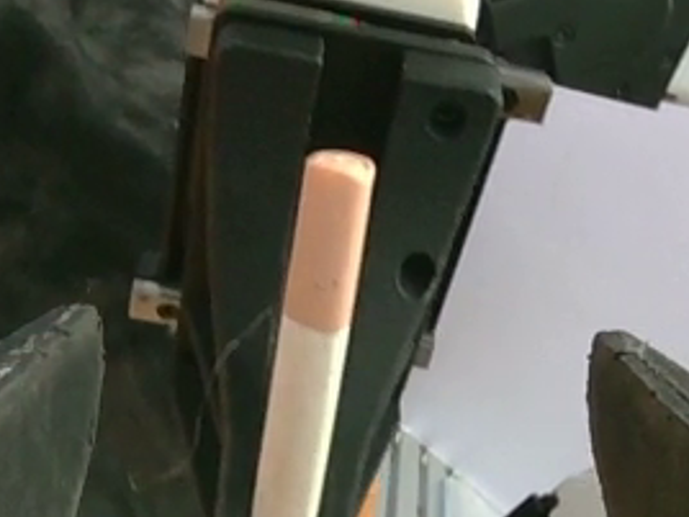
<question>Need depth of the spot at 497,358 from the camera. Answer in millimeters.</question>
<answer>I'd estimate 815 millimeters.</answer>
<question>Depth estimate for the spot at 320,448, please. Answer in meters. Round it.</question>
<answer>About 0.19 meters from the camera.</answer>
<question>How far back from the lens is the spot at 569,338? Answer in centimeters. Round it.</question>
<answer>Depth: 80 centimeters.</answer>
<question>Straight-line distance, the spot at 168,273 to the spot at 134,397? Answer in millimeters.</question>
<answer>177 millimeters or so.</answer>
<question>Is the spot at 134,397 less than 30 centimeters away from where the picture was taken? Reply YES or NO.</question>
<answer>NO</answer>
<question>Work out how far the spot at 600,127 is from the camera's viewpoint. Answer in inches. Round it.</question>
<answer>Approximately 29 inches.</answer>
